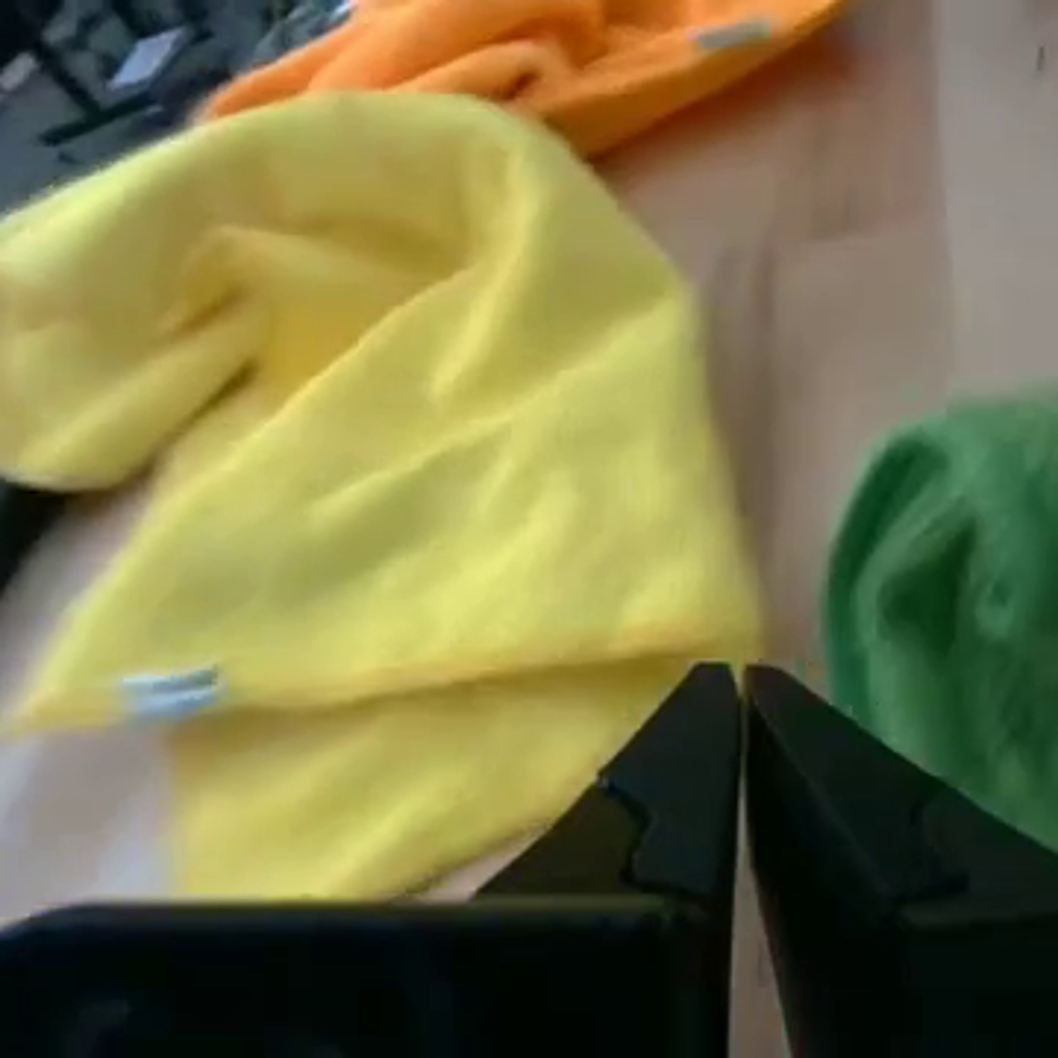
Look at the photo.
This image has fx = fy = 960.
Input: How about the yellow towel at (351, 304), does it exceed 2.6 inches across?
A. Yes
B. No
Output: A
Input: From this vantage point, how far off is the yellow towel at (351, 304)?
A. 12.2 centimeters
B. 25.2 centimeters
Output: B
